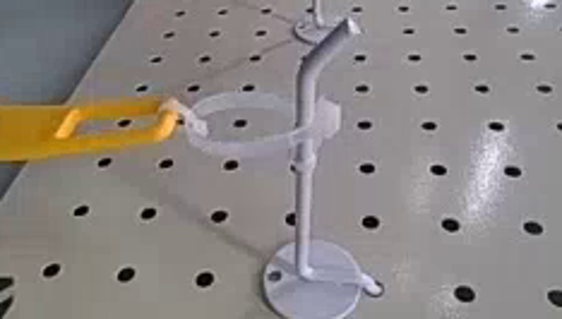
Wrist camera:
**Question:** Where along the depth axis is the point at x=390, y=284, counting from the camera?
[A] 30 cm
[B] 18 cm
**Answer:** [B] 18 cm

**Question:** Which object has the greater depth, the point at x=366, y=135 or the point at x=539, y=289?
[A] the point at x=366, y=135
[B] the point at x=539, y=289
**Answer:** [A] the point at x=366, y=135

**Question:** Depth estimate for the point at x=510, y=41, please.
[A] 57 cm
[B] 29 cm
[C] 111 cm
**Answer:** [B] 29 cm

**Question:** Measure how far the point at x=383, y=8 and the point at x=390, y=284 are from each other.
[A] 13 cm
[B] 20 cm
**Answer:** [B] 20 cm

**Question:** Which sits further from the lens, the point at x=25, y=190 or the point at x=493, y=46?
[A] the point at x=25, y=190
[B] the point at x=493, y=46
**Answer:** [B] the point at x=493, y=46

